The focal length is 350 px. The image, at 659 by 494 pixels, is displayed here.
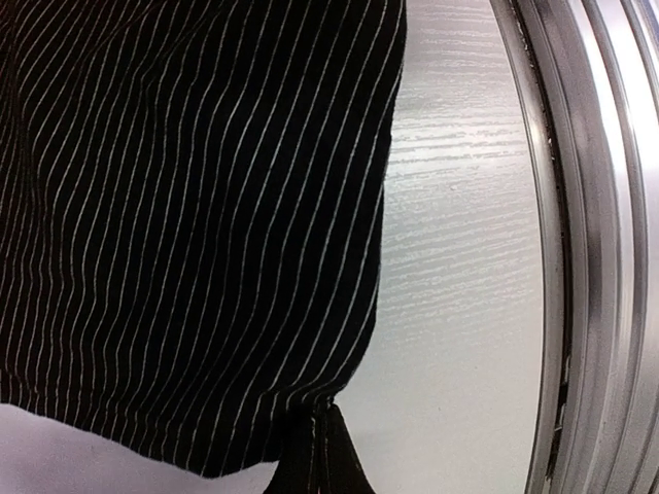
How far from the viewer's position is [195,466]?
103 millimetres

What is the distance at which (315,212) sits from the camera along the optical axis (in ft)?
0.322

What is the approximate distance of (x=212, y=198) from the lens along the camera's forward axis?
9.7 cm

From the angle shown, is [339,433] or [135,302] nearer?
[339,433]

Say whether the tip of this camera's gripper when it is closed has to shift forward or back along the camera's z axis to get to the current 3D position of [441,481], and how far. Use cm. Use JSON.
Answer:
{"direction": "forward", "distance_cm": 1.9}

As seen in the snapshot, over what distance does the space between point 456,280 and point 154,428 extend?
0.378ft

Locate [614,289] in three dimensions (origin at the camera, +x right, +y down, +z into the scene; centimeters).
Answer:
(11.1, 1.8, 9.9)

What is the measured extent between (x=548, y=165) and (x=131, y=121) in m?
0.139

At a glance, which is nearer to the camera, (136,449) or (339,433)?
(339,433)

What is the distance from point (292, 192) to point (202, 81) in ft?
0.143

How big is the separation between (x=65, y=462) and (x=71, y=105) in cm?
14.6

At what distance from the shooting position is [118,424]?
0.103m

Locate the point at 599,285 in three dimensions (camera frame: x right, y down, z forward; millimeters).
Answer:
(106, 17, 103)

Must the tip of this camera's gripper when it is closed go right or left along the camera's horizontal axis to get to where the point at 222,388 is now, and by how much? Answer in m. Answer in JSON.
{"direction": "left", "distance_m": 0.030}

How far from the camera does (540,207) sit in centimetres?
10.5

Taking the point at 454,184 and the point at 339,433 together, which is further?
the point at 454,184

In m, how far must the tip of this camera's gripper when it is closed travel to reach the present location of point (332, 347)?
0.023

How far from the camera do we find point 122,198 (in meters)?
0.095

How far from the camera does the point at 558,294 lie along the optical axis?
4.24 inches

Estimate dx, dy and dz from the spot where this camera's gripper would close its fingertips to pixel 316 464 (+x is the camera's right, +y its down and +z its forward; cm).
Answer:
(0.0, -0.3, -2.6)

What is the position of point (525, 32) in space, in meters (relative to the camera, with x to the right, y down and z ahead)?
(0.078, -0.079, 0.101)

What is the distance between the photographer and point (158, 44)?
9.1 cm

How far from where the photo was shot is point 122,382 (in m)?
0.101

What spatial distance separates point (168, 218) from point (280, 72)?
0.177 feet

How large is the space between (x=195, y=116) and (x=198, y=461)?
0.377ft
